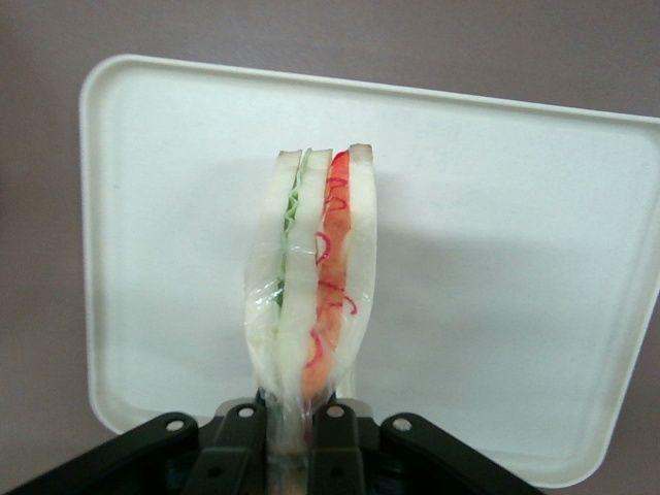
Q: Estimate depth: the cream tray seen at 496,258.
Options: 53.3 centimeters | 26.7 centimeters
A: 26.7 centimeters
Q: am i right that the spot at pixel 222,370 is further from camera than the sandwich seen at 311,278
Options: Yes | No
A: Yes
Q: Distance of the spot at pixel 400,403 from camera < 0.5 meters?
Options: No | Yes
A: Yes
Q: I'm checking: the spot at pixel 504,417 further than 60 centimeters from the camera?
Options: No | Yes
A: No
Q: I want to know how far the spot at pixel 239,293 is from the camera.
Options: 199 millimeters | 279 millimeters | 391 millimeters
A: 279 millimeters
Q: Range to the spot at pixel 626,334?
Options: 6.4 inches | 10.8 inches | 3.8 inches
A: 10.8 inches
